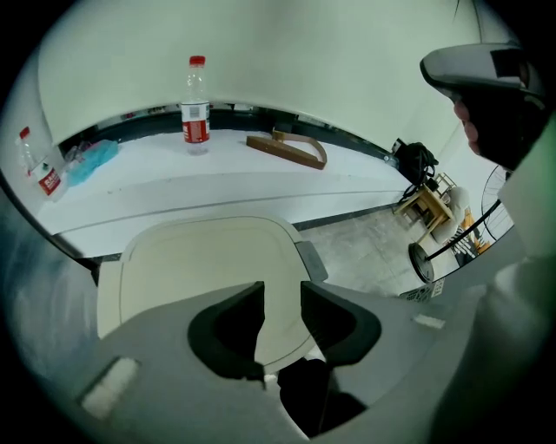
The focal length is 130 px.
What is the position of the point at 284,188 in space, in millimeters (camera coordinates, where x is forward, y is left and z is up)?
(375, -16, 92)

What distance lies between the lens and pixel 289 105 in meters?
0.342

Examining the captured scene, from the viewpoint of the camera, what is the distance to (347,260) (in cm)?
65.0

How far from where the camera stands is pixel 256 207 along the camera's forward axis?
0.397 meters

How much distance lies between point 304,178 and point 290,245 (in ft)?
0.821

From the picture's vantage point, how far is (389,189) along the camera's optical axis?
2.234 ft

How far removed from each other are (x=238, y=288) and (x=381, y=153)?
47.46 inches

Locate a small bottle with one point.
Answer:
(49, 178)

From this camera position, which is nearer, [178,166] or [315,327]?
[315,327]

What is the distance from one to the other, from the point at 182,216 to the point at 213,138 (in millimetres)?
260

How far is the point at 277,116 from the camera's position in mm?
395

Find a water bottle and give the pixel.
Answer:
(195, 106)

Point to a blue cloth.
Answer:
(91,159)

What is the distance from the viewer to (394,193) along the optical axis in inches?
30.96

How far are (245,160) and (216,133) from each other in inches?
8.27

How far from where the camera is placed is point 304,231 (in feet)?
2.295

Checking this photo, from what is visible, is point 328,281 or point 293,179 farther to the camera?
point 328,281

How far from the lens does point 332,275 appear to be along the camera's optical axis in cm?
58.5

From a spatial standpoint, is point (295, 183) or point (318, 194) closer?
point (295, 183)

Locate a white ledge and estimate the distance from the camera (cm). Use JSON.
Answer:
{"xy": [260, 178], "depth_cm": 31.4}

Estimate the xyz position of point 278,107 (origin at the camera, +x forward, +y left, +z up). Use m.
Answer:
(0.336, 0.002, 0.356)
